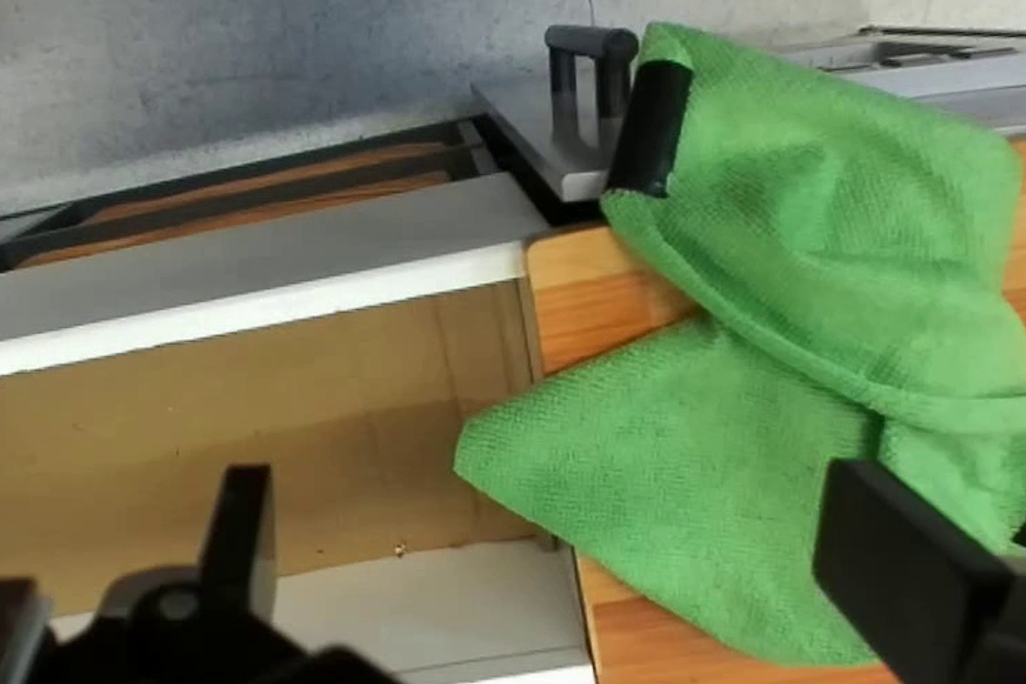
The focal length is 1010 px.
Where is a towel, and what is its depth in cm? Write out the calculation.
Pixel: (821, 308)
Opposite edges: (708, 633), (945, 114)
Size in pixels = √((945 - 708)² + (633 - 114)²) = 571 px
True size ≈ 19.2 cm
Distance from the camera = focal length · true size / size in pixels = 1010 · 19.2 / 571 = 34.0 cm
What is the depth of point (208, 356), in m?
0.449
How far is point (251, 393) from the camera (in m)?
0.454
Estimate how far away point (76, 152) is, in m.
0.942
